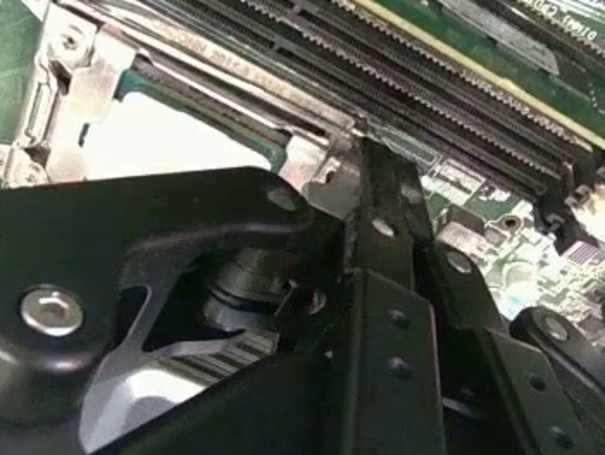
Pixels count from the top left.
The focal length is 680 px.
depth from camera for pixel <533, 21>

13.3 centimetres

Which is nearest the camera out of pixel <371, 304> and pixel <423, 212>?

pixel <371, 304>

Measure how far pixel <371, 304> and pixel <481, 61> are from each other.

4.9 centimetres

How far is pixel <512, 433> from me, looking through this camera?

8.0 centimetres

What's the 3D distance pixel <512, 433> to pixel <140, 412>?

17.9 centimetres

